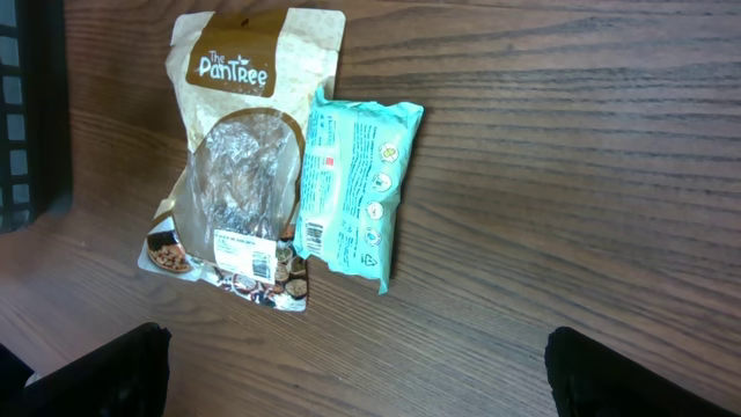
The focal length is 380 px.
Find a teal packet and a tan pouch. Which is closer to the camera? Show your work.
Teal packet: at (353, 191), depth ≈ 24.5 cm
Tan pouch: at (244, 152), depth ≈ 27.9 cm
Depths: 24.5 < 27.9
Answer: teal packet
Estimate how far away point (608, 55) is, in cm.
19.2
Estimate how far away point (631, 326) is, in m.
0.206
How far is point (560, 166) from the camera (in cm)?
21.0
